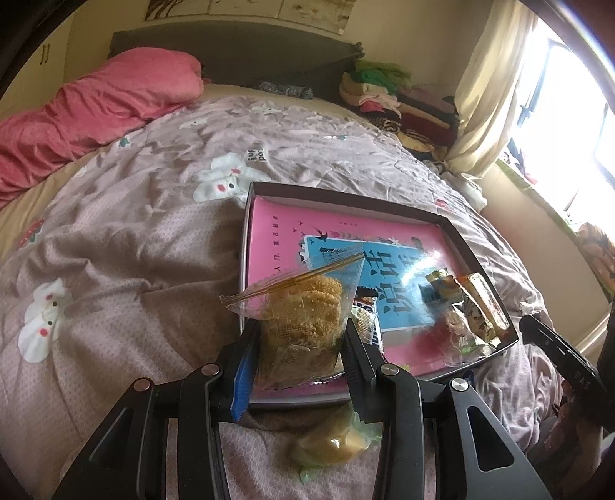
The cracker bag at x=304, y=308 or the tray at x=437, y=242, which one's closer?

cracker bag

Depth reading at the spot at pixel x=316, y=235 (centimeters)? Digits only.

25.9

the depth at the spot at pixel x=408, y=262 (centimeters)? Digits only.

26.7

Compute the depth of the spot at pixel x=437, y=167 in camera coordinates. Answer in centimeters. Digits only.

137.2

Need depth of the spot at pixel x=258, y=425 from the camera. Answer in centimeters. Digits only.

11.5

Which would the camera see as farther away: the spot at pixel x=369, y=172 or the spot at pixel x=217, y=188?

spot at pixel x=369, y=172

